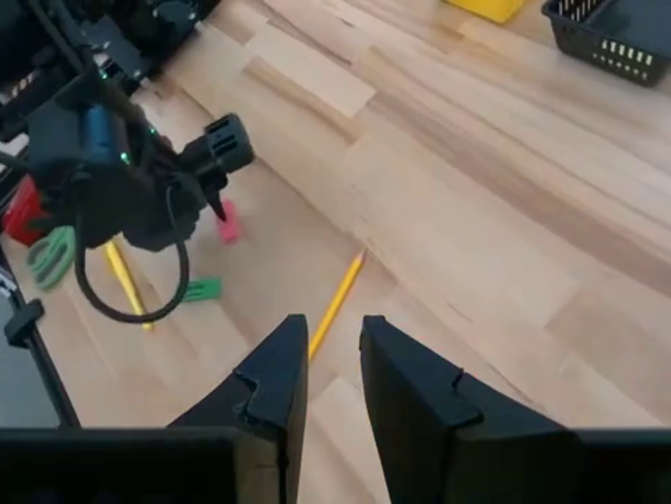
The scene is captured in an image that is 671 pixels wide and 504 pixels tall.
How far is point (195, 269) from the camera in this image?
0.475 meters

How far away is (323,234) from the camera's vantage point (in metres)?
0.443

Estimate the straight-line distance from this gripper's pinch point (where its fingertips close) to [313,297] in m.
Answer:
0.314

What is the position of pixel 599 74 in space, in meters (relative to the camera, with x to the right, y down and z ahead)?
(0.228, -0.154, 0.415)

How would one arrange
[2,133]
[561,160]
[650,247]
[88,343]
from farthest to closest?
[88,343] > [561,160] > [650,247] > [2,133]

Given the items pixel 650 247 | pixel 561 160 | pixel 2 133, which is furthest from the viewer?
pixel 561 160

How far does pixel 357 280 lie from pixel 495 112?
0.201 metres

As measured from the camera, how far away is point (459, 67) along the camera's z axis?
462 mm

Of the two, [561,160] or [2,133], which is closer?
[2,133]

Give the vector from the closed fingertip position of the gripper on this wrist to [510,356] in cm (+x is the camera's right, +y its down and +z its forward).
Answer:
(13.2, 6.0, 24.6)

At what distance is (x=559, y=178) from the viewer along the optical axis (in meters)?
0.393

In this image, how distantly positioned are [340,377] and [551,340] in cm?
16.6

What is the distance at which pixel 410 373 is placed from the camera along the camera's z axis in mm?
78

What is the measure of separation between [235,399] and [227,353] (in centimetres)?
38.3

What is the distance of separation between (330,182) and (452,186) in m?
0.118

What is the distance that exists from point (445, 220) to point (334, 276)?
0.110 meters

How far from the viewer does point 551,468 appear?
1.74 inches

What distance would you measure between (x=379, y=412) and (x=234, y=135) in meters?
0.335

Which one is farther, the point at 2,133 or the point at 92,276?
the point at 92,276

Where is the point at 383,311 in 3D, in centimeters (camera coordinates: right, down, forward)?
(4.1, 5.1, 39.7)

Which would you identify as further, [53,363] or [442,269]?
[53,363]

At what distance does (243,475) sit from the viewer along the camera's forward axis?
0.037 meters

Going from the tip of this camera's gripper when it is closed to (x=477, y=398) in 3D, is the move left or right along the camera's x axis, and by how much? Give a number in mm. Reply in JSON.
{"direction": "right", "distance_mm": 20}

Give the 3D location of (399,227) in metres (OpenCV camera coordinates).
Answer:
(0.057, -0.022, 0.421)

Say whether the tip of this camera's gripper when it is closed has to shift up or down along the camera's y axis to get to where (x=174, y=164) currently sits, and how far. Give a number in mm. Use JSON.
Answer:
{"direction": "up", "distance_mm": 94}

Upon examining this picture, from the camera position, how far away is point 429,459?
0.230ft

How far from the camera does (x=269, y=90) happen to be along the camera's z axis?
0.534 meters
